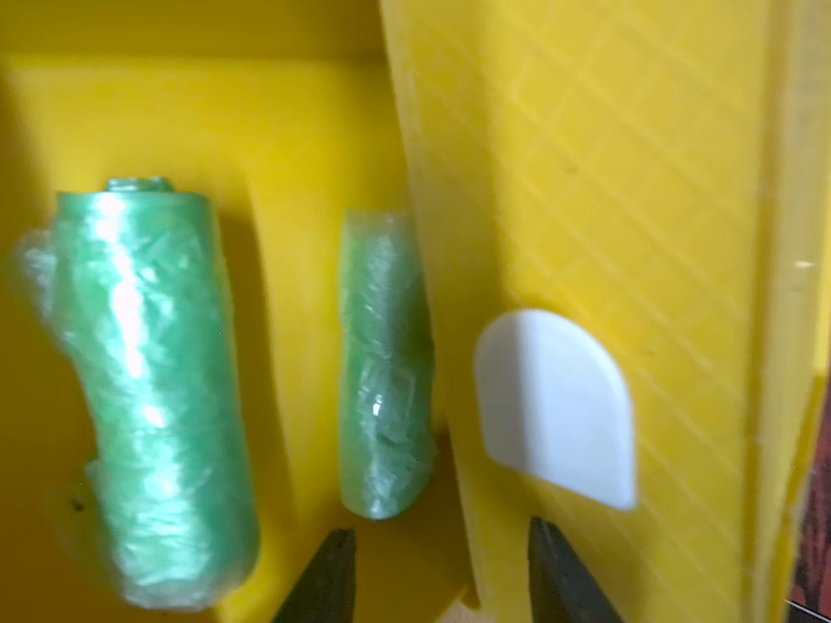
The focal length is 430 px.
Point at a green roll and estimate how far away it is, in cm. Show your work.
Location: (388, 450)
Endpoints: (387, 214), (387, 517)
Size in the image = 517 - 214 = 303 px
Real size ≈ 10.8 cm
Depth = focal length * real size / size in the image = 430 * 10.8 / 303 = 15.3 cm
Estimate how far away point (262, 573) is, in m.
0.168
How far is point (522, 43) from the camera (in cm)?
8.0
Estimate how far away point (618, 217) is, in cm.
7.8
